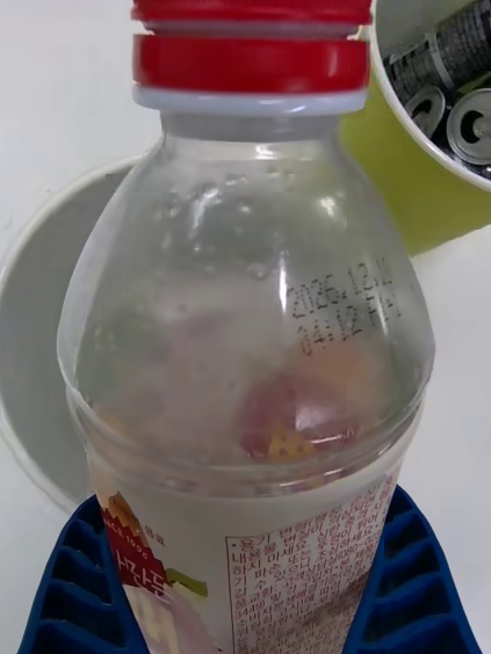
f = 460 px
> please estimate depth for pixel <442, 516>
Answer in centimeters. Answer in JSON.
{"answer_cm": 47}
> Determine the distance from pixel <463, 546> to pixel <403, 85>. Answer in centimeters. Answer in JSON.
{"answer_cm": 45}
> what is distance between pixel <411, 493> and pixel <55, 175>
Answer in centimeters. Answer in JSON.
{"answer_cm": 48}
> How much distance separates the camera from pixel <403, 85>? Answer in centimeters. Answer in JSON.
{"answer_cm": 39}
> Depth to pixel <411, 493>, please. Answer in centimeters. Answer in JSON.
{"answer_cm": 47}
